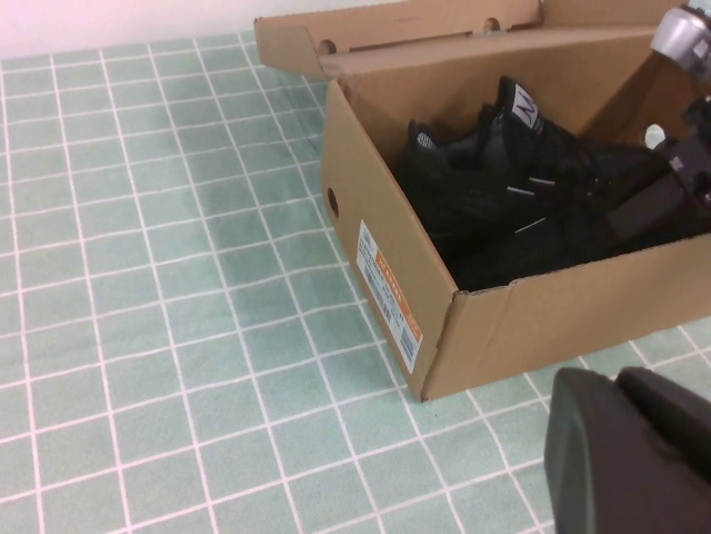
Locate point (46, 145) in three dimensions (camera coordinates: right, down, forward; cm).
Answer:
(-26.1, -11.2, 57.8)

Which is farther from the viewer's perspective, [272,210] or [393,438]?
[272,210]

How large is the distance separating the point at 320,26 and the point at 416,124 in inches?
8.77

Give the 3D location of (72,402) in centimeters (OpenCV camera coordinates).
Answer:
(-17.9, 8.1, 43.3)

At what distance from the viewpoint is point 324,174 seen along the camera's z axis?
1.717ft

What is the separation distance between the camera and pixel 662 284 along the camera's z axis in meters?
0.441

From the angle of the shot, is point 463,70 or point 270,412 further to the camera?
point 463,70

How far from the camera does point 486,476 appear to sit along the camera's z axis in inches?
16.66

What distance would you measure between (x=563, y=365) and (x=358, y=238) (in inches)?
6.78

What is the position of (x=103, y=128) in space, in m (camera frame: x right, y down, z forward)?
(-0.219, -0.131, 0.597)

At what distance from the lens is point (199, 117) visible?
617mm

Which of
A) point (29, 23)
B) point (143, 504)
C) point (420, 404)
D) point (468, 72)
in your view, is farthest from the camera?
point (29, 23)

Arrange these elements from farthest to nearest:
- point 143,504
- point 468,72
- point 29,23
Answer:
1. point 29,23
2. point 468,72
3. point 143,504

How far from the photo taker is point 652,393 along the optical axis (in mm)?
99

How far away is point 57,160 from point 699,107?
1.594ft

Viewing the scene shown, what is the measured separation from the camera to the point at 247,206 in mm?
553

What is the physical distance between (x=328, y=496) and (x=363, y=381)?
0.083 metres

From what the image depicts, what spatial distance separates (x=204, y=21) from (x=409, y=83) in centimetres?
28.9

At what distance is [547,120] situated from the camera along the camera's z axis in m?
0.514

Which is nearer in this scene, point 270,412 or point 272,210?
point 270,412

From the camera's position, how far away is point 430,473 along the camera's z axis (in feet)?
1.383

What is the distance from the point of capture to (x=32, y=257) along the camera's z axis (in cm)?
50.3

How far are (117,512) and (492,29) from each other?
58.5 centimetres
